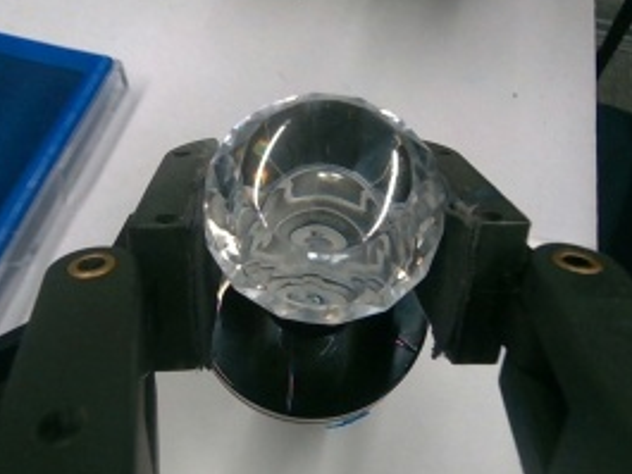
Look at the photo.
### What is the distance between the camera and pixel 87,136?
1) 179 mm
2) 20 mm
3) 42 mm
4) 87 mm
1

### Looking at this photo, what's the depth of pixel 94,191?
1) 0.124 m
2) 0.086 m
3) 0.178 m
3

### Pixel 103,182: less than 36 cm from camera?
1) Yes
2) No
1

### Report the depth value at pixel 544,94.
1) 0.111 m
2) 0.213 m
2

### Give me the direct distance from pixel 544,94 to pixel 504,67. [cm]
2.0 cm

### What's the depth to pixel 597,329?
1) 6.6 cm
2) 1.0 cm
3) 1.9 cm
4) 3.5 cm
1

